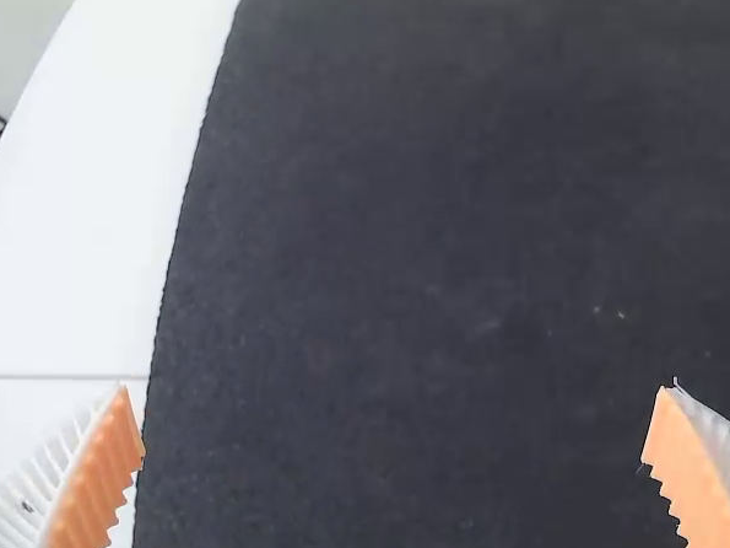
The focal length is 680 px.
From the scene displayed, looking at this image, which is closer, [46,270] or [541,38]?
[46,270]

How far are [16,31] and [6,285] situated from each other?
2.29 meters

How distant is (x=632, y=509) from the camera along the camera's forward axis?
0.34 metres

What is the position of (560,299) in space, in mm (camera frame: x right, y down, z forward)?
(123, 16, 414)

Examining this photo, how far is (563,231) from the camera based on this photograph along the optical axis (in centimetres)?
44.1

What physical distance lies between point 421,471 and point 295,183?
0.23m

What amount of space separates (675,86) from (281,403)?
41.2 centimetres

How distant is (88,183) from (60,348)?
163mm

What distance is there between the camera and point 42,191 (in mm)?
562

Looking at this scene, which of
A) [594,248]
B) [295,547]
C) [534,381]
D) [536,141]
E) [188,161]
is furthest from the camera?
[188,161]

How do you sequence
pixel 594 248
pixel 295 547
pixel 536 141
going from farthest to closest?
pixel 536 141 → pixel 594 248 → pixel 295 547

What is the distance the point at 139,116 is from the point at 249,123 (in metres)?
0.13

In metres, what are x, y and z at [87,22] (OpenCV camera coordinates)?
(-0.352, -0.316, 0.721)

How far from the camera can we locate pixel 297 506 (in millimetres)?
363

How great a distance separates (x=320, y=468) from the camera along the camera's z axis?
1.229 feet

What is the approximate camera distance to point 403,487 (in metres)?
0.36

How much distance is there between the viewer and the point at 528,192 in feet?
1.52

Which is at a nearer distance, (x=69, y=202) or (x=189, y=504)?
(x=189, y=504)

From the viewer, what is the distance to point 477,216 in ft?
1.50

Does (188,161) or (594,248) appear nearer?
(594,248)

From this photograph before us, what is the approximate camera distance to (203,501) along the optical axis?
0.37m

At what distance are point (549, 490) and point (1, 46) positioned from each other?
264.9cm

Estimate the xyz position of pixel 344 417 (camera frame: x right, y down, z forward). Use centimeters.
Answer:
(-1.3, 8.3, 39.0)
